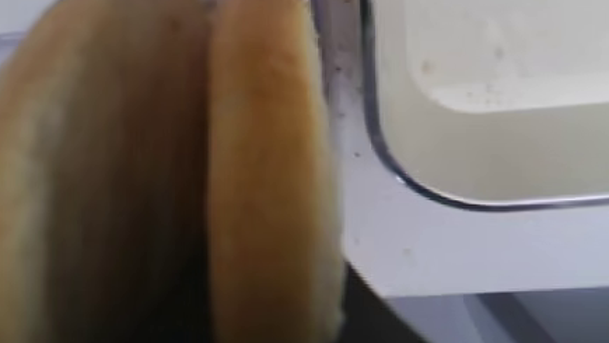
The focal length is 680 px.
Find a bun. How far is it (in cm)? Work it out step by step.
Location: (276, 261)
Edges: (207, 195), (335, 188)
Apparent size = sqrt((335 - 207)^2 + (195 - 188)^2) = 128 px
Physical size: about 1.5 cm
Depth = focal length * physical size / apparent size = 680 * 1.5 / 128 = 8.0 cm
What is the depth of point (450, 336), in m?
0.424
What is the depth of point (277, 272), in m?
0.076
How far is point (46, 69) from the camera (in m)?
0.088
